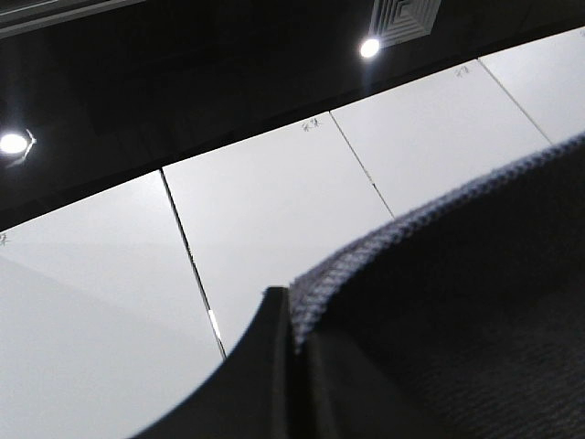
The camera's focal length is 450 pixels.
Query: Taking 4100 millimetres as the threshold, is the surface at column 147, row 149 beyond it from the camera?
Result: no
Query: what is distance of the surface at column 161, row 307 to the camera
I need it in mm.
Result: That's 833 millimetres.
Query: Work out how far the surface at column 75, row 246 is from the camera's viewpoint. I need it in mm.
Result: That's 889 millimetres.
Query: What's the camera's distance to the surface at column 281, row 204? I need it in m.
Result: About 0.934 metres.
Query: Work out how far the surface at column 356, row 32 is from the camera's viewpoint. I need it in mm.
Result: Roughly 2564 millimetres.
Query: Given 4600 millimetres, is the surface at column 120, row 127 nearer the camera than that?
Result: yes
